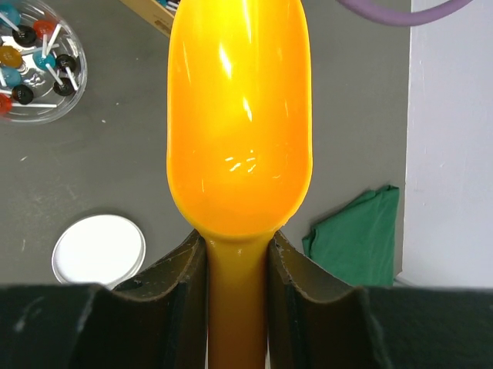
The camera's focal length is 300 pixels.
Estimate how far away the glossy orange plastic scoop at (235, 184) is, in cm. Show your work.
Real size ≈ 5.2 cm
Edges: (169, 184), (308, 184)
Apparent size = 308 - 169 = 139 px
Depth = focal length * real size / apparent size = 300 * 5.2 / 139 = 11.2 cm
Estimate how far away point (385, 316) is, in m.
0.033
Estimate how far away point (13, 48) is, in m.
0.223
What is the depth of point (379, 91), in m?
0.498
